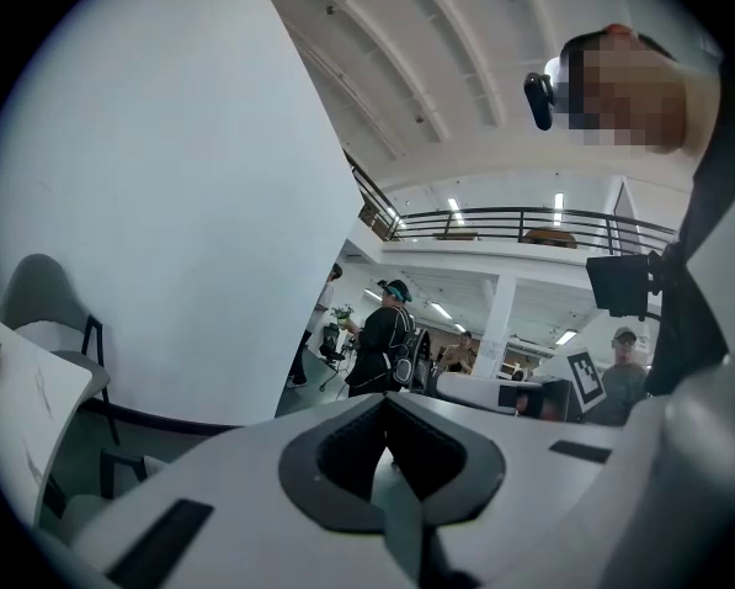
| camera distance difference the spot at column 406, row 186 vs the spot at column 491, row 143 | 176 centimetres |
| farther from camera (the spot at column 395, row 263 vs the spot at column 220, row 327) | the spot at column 395, row 263 |
| viewer distance to the spot at column 447, row 248 | 271 centimetres |
| the spot at column 447, row 248 to the spot at column 406, row 186 dist | 296 centimetres |
